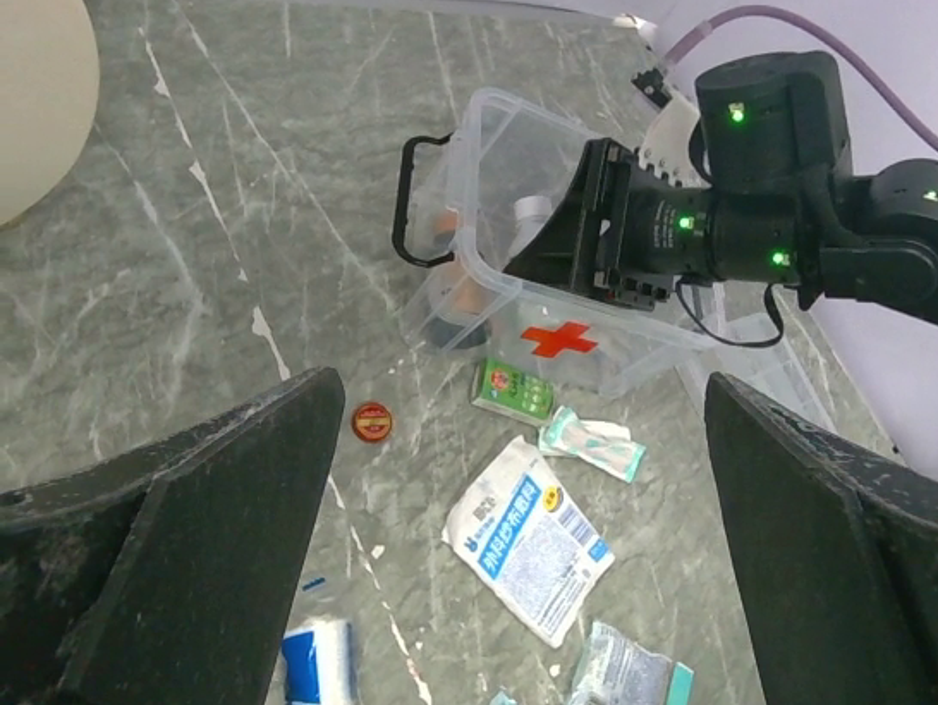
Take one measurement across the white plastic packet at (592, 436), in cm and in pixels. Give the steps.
True size ≈ 3.3 cm
Endpoints: (585, 460), (598, 421)
Size in the image = √((598 - 585)² + (460 - 421)²) = 41 px
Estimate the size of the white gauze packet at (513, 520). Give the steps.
True size ≈ 11.0 cm
Endpoints: (474, 481), (587, 594)
Size in the image = √((587 - 474)² + (594 - 481)²) = 160 px
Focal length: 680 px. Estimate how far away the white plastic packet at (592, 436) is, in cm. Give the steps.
Distance = focal length × true size / size in the image = 680 × 3.3 / 41 = 54.7 cm
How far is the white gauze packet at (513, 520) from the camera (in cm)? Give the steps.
Distance = focal length × true size / size in the image = 680 × 11.0 / 160 = 46.8 cm
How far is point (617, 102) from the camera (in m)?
0.784
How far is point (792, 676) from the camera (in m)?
0.102
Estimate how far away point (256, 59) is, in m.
0.534
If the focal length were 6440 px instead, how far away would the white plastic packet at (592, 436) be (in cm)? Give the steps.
Distance = focal length × true size / size in the image = 6440 × 3.3 / 41 = 518.3 cm
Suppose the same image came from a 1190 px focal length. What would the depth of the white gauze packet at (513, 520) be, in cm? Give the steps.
Distance = focal length × true size / size in the image = 1190 × 11.0 / 160 = 81.8 cm
